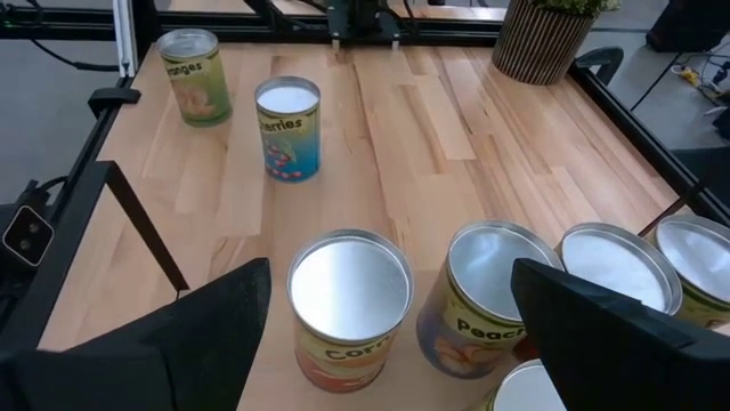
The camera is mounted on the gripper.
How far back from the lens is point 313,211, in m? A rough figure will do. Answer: 0.41 meters.
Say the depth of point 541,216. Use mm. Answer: 432 millimeters.
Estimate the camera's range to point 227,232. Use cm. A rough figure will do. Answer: 38 centimeters.
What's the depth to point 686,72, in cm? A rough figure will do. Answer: 253 centimeters.
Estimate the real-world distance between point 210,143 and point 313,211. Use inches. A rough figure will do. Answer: 7 inches.
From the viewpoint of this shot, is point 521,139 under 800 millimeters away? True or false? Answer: True.
